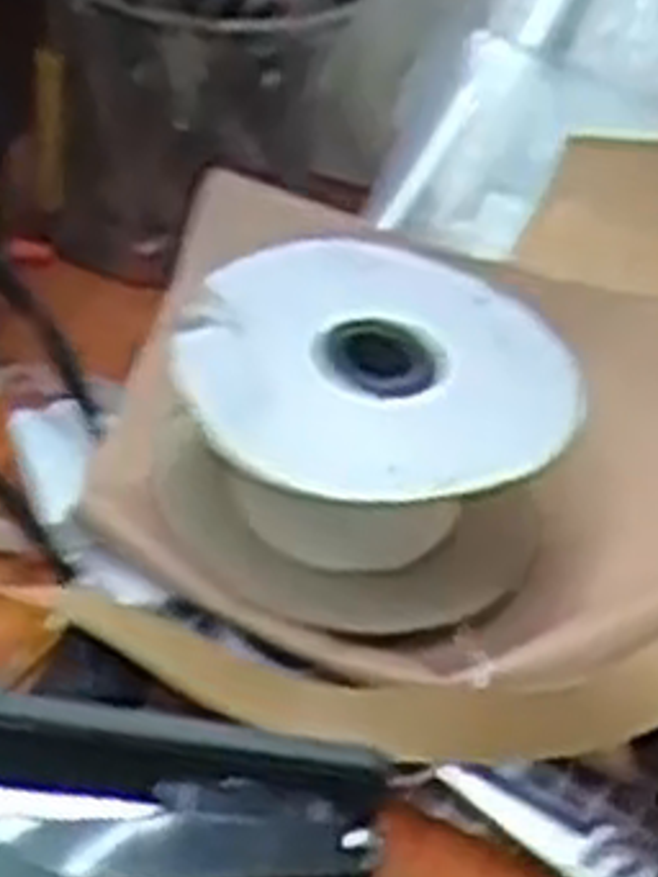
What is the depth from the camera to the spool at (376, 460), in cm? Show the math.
Edges: (170, 424), (585, 424)
True size across the view ≈ 10.8 cm
Apparent size = 585 - 170 = 415 px
Focal length ≈ 1940 px
Depth = focal length × true size / apparent size = 1940 × 10.8 / 415 = 50.5 cm
